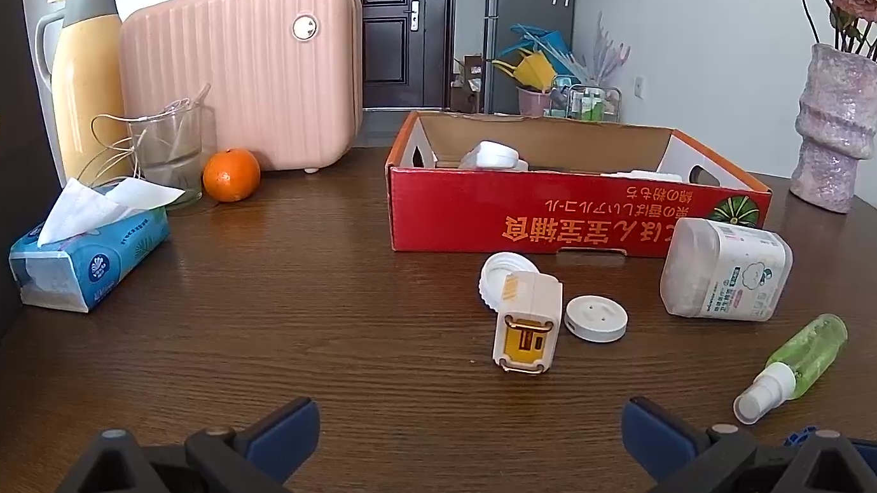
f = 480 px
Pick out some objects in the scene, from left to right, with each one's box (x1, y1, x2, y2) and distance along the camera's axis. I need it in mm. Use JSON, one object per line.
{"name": "glass pitcher", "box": [80, 85, 212, 207], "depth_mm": 416}
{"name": "orange fruit", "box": [202, 149, 261, 202], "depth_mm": 437}
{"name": "red cardboard box", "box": [387, 112, 771, 257], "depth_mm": 344}
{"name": "white round lid", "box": [479, 253, 539, 311], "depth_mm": 314}
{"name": "small white orange box", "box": [493, 272, 563, 374], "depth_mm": 241}
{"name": "white round lid", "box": [565, 295, 628, 343], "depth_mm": 290}
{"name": "clear plastic jar", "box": [661, 218, 793, 322], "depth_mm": 279}
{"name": "green spray bottle", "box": [734, 314, 848, 425], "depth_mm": 218}

